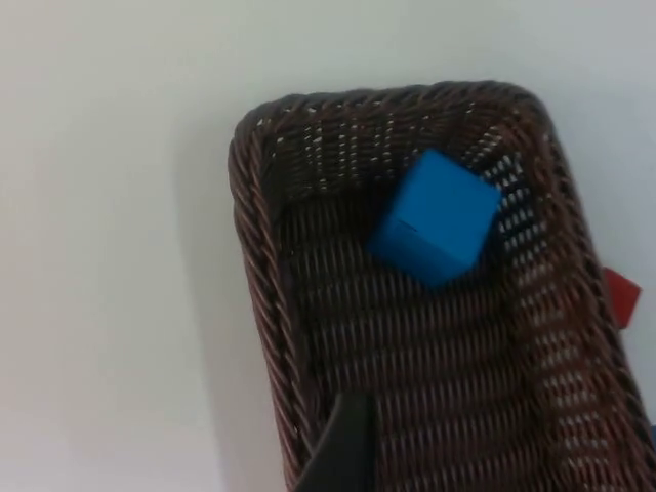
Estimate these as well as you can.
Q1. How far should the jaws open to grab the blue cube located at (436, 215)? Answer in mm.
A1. 54 mm

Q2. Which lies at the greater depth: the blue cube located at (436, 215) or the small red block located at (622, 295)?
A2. The small red block

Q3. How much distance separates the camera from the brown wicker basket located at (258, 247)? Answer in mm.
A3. 304 mm

